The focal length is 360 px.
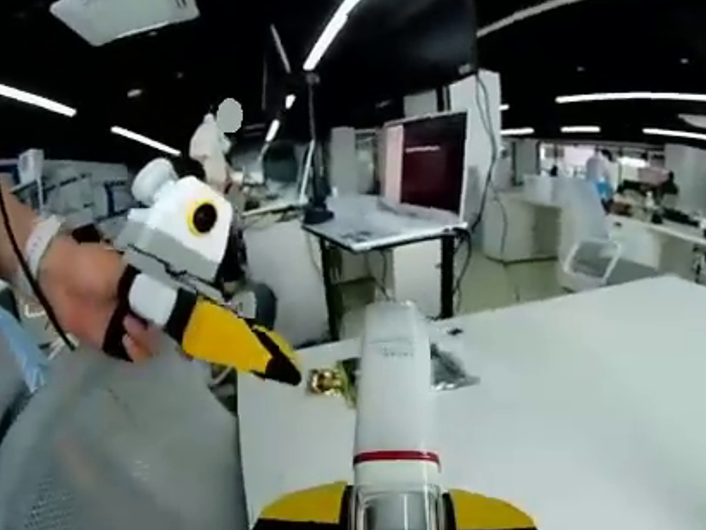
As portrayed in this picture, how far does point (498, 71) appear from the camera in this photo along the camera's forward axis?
434.2 centimetres

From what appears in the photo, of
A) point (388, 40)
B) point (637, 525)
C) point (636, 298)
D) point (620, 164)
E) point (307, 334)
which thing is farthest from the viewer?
point (620, 164)

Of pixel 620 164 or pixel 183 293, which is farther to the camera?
pixel 620 164

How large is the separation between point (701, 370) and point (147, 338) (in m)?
0.662

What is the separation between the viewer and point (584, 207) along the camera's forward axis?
190.0 cm

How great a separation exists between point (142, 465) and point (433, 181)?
72.8 centimetres

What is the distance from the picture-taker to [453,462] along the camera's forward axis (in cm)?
27.5

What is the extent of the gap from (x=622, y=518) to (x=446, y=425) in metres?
0.195

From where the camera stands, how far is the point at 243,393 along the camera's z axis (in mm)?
410

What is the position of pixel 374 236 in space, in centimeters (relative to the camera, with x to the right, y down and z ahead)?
(3.9, -5.2, 66.4)

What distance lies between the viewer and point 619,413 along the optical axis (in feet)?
0.963

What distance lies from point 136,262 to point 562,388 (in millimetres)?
438

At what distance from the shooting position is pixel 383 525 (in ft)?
0.264

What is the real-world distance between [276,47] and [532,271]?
119.09 inches

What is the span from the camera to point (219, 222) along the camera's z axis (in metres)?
0.254

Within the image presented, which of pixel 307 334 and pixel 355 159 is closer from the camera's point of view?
pixel 307 334

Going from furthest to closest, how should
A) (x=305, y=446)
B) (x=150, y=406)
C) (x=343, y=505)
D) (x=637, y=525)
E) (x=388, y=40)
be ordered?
(x=388, y=40), (x=305, y=446), (x=150, y=406), (x=637, y=525), (x=343, y=505)

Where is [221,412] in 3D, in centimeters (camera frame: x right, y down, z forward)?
(-14.9, 15.5, 35.8)

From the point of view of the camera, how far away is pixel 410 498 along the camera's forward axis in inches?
3.39

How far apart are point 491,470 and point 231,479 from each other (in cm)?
23.6

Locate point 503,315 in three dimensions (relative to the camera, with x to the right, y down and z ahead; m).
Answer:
(0.255, 0.082, 0.576)

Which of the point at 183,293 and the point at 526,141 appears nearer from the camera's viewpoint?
the point at 183,293

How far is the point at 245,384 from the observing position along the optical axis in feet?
1.417
